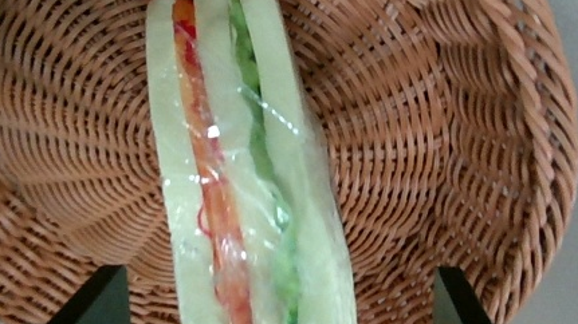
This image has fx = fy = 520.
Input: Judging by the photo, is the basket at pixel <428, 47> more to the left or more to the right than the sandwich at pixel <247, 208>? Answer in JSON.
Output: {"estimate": "right"}
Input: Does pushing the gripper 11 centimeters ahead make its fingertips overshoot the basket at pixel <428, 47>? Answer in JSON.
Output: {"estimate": true}
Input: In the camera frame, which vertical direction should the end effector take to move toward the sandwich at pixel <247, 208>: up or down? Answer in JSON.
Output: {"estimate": "up"}
